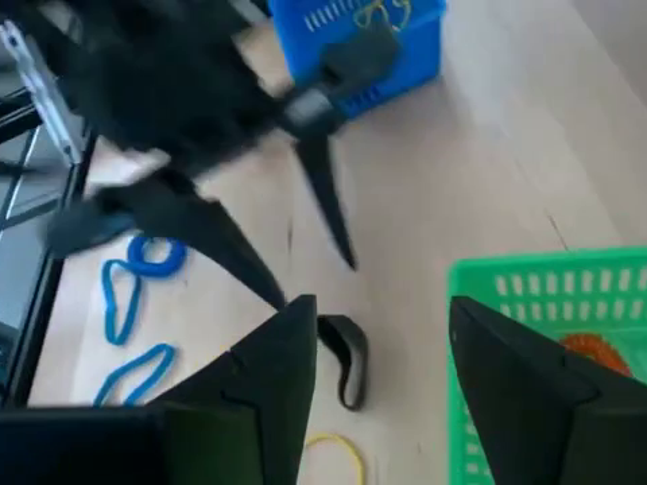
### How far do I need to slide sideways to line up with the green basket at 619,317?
I need to move sideways to line up with the green basket at 619,317, and the move is 115 mm right.

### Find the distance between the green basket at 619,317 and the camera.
The green basket at 619,317 has a depth from the camera of 201 mm.

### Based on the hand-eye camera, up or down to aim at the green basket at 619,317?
To line up on the green basket at 619,317, the camera view shows the gripper should go down.

